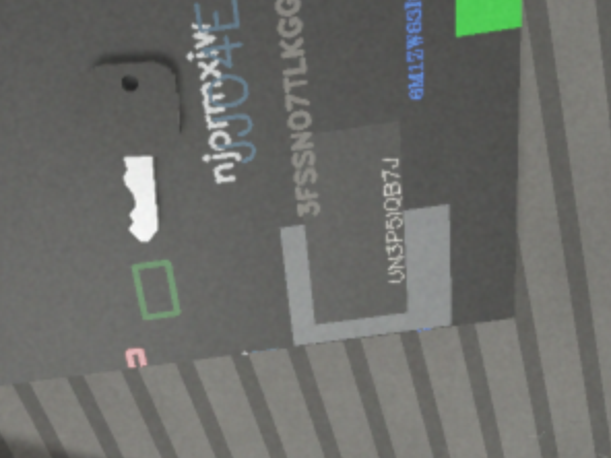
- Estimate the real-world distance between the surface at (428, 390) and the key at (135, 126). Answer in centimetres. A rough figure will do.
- 13 centimetres.
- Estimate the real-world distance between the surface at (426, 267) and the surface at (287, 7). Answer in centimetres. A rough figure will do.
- 8 centimetres.
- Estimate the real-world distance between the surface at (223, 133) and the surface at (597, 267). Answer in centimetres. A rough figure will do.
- 12 centimetres.
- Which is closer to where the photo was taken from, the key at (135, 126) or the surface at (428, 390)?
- The key at (135, 126).
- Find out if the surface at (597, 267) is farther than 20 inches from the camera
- No.
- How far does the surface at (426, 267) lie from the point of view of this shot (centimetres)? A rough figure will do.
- 21 centimetres.
